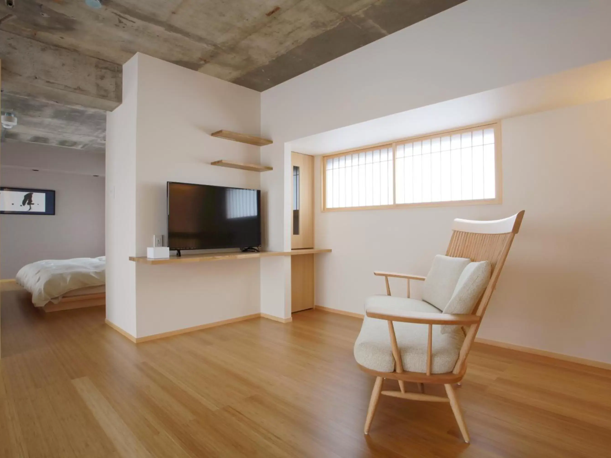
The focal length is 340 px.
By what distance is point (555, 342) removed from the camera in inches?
114

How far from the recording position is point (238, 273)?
405 centimetres

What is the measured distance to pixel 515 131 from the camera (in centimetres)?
311

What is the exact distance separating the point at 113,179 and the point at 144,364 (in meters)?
2.14

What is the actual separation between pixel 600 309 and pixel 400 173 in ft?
7.08

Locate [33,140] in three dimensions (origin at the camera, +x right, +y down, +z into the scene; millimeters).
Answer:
(-5265, -1706, 6476)

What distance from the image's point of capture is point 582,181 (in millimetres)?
2794

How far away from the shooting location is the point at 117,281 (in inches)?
142

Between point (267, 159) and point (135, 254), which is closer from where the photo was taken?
point (135, 254)

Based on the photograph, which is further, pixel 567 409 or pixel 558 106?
pixel 558 106

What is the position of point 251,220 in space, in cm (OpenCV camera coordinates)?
(-64, -10, 398)

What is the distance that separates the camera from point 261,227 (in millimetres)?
4227

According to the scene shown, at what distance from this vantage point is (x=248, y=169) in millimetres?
4104

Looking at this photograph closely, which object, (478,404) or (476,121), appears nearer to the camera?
(478,404)

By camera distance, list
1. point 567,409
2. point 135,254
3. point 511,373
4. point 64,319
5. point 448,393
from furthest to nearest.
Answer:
point 64,319 → point 135,254 → point 511,373 → point 567,409 → point 448,393

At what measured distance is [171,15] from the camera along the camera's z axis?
2.76m

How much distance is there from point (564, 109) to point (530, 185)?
66 cm

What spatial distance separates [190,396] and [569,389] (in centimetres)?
248

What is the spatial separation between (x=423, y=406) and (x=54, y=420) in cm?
212

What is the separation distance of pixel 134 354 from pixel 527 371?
3141 millimetres

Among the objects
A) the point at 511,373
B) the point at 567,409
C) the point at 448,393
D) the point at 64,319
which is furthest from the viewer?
the point at 64,319

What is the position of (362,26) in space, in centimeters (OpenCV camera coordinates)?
(48, -174, 292)

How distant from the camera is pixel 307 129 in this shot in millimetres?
3716
